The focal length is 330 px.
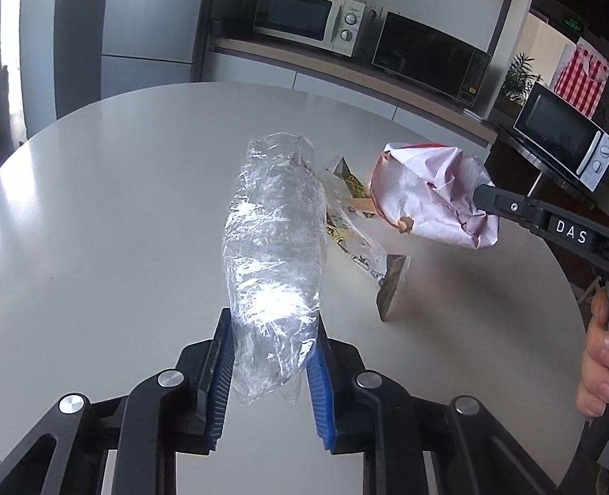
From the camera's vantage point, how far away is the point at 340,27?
1064 millimetres

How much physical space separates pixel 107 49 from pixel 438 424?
62.75 inches

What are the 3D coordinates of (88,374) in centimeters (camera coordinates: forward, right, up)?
(14.2, -11.6, -7.1)

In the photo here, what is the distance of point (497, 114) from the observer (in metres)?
1.254

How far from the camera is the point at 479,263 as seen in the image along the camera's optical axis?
1.088ft

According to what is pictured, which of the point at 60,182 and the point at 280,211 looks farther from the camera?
the point at 60,182

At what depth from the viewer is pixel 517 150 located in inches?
39.57

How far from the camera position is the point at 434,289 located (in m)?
0.276

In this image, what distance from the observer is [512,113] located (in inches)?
53.86

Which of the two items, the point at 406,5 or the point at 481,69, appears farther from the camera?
the point at 406,5

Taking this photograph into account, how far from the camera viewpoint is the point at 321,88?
110.8 cm

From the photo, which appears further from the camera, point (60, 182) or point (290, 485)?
point (60, 182)

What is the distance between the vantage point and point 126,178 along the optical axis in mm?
282

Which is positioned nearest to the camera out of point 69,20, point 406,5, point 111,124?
point 111,124

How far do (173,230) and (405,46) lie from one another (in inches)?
47.15

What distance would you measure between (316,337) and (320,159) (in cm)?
34.1

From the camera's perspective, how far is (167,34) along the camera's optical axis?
39.59 inches

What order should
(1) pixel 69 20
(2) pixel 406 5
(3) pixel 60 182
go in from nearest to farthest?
(3) pixel 60 182
(1) pixel 69 20
(2) pixel 406 5

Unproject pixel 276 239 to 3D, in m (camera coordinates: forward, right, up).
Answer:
(0.136, -0.012, 0.003)

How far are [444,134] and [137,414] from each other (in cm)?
123.2

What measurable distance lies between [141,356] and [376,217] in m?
0.262

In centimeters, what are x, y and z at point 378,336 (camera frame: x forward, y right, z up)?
(22.2, 5.3, -6.2)

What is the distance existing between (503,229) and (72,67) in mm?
1685
